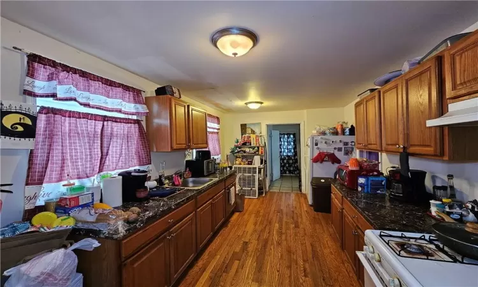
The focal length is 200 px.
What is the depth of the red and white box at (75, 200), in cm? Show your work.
Endpoints: (57, 203), (93, 197)
Physical span ≈ 28.1 cm
Span in the image = sqrt((93 - 57)^2 + (203 - 197)^2) = 36 px
Distance from the camera = focal length * physical span / span in the image = 200 * 28.1 / 36 = 156.1 cm
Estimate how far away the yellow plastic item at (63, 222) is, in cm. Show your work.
Endpoints: (53, 223), (75, 221)
Physical span ≈ 14.8 cm
Span in the image = sqrt((75 - 53)^2 + (223 - 221)^2) = 22 px
Distance from the camera = focal length * physical span / span in the image = 200 * 14.8 / 22 = 134.5 cm
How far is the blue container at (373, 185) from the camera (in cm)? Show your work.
Endpoints: (357, 184), (386, 184)
Physical span ≈ 31.6 cm
Span in the image = 386 - 357 = 29 px
Distance from the camera = focal length * physical span / span in the image = 200 * 31.6 / 29 = 217.9 cm
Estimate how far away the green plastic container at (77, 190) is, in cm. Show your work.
Endpoints: (66, 191), (85, 188)
Physical span ≈ 15.3 cm
Span in the image = sqrt((85 - 66)^2 + (191 - 188)^2) = 19 px
Distance from the camera = focal length * physical span / span in the image = 200 * 15.3 / 19 = 161.1 cm
